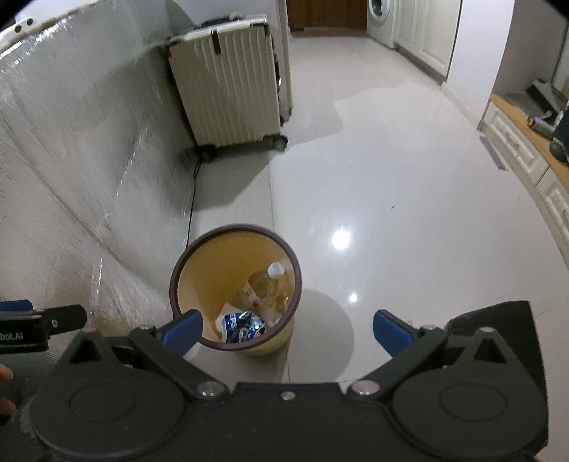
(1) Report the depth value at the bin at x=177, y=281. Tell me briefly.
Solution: The scene depth at the bin at x=177, y=281 is 18.4 inches.
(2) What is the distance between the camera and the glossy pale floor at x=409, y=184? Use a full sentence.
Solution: The image puts the glossy pale floor at x=409, y=184 at a depth of 34.8 inches.
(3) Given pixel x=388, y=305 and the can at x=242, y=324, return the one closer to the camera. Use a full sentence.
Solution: Of pixel x=388, y=305 and the can at x=242, y=324, the camera is closer to the can at x=242, y=324.
